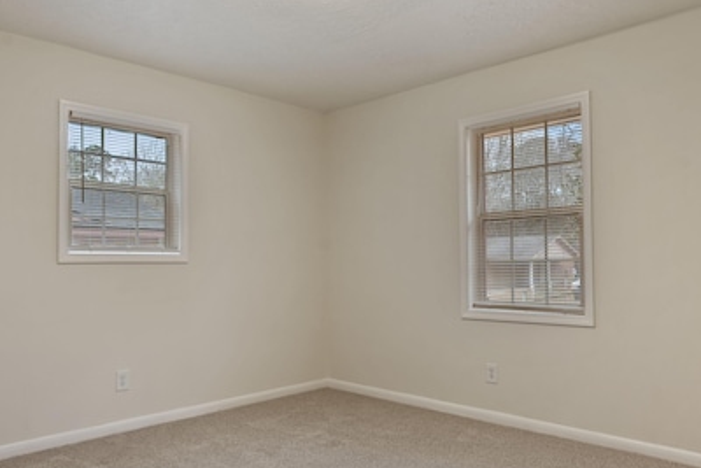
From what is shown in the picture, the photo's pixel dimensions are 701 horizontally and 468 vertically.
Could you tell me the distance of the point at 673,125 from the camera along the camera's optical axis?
3.42m

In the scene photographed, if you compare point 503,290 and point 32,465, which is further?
point 503,290

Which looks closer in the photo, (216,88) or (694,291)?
(694,291)

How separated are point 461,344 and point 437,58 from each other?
79.3 inches

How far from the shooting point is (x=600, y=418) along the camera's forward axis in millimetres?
3635

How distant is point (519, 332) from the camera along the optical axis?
401 cm

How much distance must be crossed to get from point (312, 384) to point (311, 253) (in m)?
1.16

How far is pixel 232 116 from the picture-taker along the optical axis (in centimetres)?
462

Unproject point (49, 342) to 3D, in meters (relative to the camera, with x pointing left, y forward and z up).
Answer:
(1.85, 3.45, -0.67)

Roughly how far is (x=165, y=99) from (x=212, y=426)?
2337 mm

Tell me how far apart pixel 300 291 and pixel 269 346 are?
1.86ft

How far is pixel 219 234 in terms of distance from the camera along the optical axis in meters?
4.46

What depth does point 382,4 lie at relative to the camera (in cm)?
318

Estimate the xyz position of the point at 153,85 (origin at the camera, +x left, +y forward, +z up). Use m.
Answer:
(1.40, 4.09, 1.05)

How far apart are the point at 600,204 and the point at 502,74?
114cm

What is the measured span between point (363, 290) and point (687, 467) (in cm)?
255

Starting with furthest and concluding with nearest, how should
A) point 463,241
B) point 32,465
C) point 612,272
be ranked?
point 463,241 > point 612,272 > point 32,465

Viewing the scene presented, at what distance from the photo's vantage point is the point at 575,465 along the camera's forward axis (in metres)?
3.24

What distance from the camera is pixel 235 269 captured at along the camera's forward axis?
15.0 feet

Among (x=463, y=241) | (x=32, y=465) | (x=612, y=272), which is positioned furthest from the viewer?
(x=463, y=241)

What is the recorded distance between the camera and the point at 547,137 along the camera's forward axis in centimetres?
403

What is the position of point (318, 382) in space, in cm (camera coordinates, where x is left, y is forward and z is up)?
(29, 514, -133)

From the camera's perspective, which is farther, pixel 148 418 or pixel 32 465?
pixel 148 418
